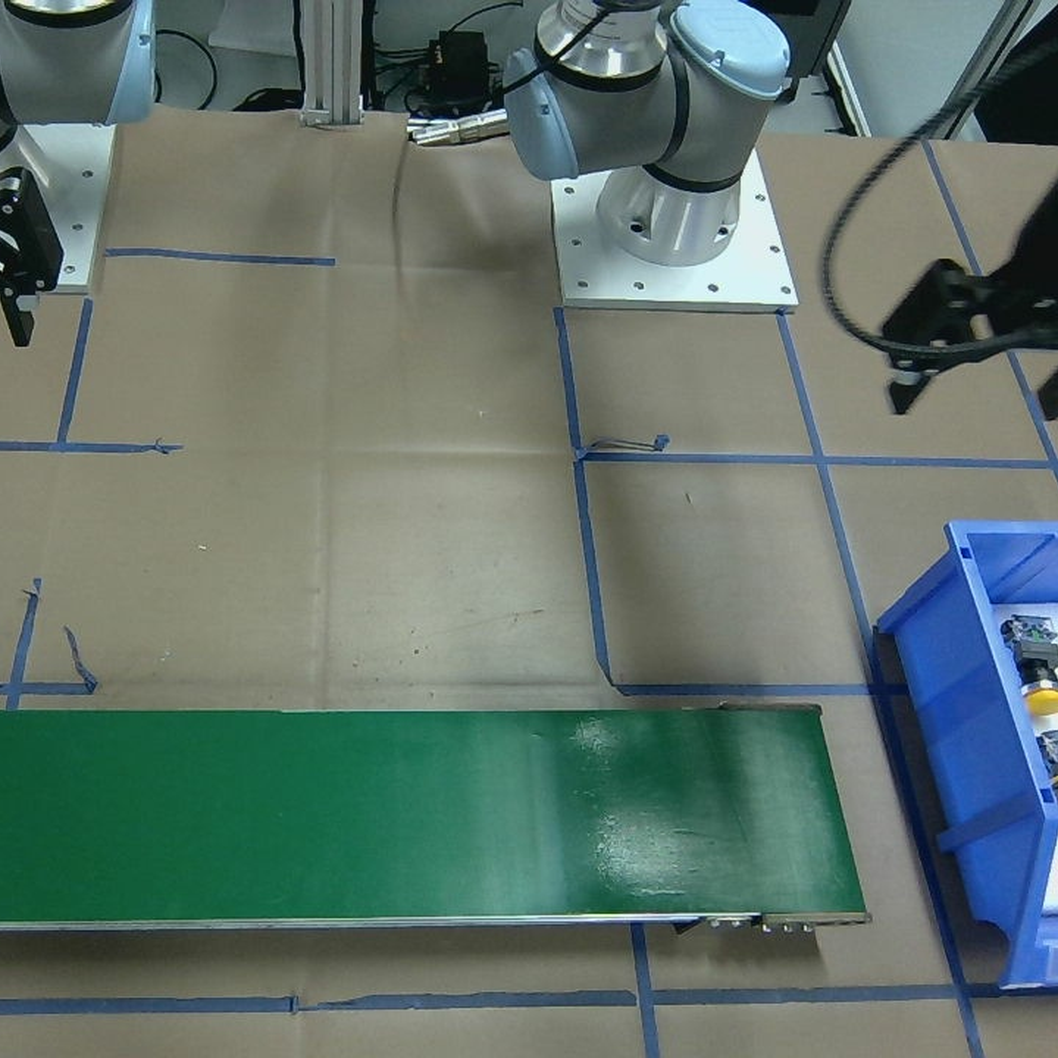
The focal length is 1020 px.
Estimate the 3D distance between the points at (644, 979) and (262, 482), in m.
0.527
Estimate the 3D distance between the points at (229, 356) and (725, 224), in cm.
54.5
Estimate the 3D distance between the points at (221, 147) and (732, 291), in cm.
59.4
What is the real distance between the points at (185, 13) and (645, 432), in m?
1.881
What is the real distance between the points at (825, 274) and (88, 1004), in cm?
100.4
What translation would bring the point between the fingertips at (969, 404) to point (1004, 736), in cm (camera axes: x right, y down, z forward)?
10.3, 22.5, 13.9
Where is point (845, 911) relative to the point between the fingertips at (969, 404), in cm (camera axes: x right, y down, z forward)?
-2.6, 34.2, 11.0
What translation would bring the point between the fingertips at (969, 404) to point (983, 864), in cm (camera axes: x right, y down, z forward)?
10.2, 32.7, 16.5
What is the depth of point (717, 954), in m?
0.768
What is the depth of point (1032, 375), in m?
1.069
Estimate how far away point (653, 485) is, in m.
0.977
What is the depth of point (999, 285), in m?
0.523
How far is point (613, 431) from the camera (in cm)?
100.0
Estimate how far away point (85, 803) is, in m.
0.732
